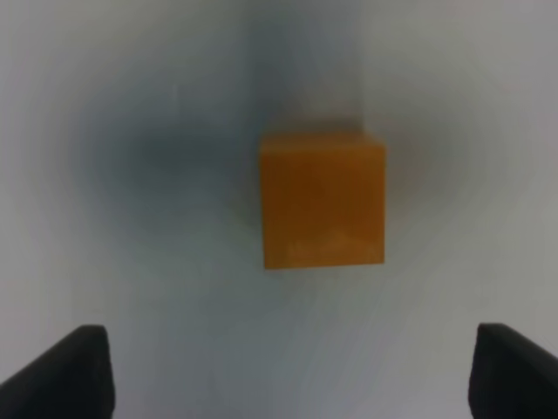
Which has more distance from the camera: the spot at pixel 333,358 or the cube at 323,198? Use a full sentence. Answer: Depth comparison of the cube at 323,198 and the spot at pixel 333,358: the farther is the spot at pixel 333,358.
